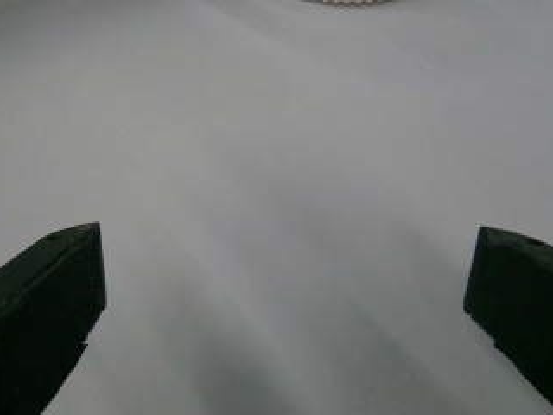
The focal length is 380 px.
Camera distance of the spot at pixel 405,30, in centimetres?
approximately 22.8 centimetres
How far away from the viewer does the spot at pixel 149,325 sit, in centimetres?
approximately 12.5 centimetres
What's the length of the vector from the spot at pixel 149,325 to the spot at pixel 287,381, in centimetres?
approximately 4.9 centimetres
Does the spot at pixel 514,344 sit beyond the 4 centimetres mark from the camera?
yep
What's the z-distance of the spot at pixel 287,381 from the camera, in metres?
approximately 0.114 metres
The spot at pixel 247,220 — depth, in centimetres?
approximately 15.0 centimetres
